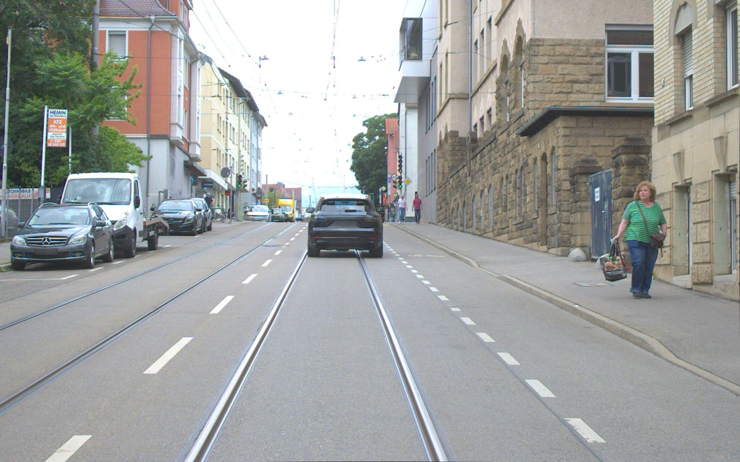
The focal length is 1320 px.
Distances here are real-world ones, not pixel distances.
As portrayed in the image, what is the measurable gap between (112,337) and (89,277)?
1128 cm

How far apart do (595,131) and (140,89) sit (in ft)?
102

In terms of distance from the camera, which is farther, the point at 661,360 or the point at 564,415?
the point at 661,360

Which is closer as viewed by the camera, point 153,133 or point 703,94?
point 703,94

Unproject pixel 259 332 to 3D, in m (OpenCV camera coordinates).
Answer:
(-1.23, 1.22, 15.14)

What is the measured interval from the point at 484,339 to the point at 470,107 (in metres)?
50.6

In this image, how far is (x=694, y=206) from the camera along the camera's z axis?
2207 cm

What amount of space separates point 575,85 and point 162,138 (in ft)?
128

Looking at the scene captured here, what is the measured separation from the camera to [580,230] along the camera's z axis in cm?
3293

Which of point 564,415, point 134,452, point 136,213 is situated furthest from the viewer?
point 136,213

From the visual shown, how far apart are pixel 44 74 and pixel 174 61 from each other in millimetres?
20450

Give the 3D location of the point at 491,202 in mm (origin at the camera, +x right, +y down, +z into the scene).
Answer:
(4829, -933, 51254)

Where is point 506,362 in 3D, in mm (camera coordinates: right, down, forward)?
(1335, 1307, 12697)

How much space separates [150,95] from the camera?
60387 millimetres

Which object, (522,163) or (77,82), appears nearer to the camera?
(522,163)

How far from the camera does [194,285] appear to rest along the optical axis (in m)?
22.8

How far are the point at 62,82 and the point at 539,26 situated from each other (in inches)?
756

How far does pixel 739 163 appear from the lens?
1889cm

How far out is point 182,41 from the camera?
241 ft

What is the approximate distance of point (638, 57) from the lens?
4408cm

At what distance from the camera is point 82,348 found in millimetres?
13497

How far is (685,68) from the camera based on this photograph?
22.2m

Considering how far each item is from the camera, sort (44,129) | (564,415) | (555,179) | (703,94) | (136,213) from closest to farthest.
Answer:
1. (564,415)
2. (703,94)
3. (136,213)
4. (555,179)
5. (44,129)
